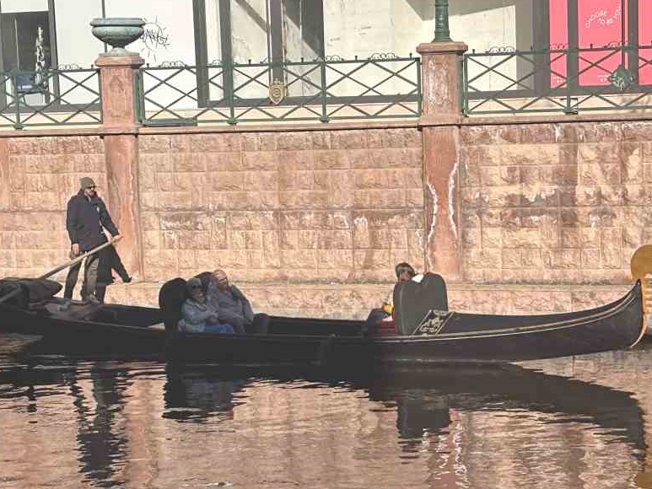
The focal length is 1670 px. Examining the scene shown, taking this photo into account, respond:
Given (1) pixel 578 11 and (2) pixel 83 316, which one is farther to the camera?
(1) pixel 578 11

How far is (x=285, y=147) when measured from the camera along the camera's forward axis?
2477 centimetres

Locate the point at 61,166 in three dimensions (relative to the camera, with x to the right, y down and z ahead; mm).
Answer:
(-4078, -1201, 25982)

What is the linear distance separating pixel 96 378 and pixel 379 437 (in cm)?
531

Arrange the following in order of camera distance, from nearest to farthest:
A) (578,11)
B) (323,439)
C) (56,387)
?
(323,439), (56,387), (578,11)

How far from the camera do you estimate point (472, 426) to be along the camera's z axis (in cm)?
1723

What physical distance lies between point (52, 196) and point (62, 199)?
0.19 meters

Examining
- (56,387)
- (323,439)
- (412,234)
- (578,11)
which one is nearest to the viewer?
(323,439)

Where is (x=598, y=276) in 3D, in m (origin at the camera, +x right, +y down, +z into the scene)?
(3.83, 0.45, 23.56)

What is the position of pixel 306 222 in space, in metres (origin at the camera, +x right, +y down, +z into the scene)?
(-0.29, -0.33, 24.78)

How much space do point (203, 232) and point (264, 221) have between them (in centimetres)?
100

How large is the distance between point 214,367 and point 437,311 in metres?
3.31

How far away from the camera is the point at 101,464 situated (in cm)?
1575

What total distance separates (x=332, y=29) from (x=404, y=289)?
51.0 ft

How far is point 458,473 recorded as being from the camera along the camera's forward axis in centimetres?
1500

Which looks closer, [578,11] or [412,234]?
[412,234]

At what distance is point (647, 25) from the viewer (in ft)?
105

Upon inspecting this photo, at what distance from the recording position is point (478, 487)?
14.4 meters

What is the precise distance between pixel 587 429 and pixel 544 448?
1058mm

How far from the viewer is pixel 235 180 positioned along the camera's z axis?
2512cm

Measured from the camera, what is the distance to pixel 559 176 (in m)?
23.6

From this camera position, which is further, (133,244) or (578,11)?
(578,11)

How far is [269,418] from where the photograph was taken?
17.9 metres
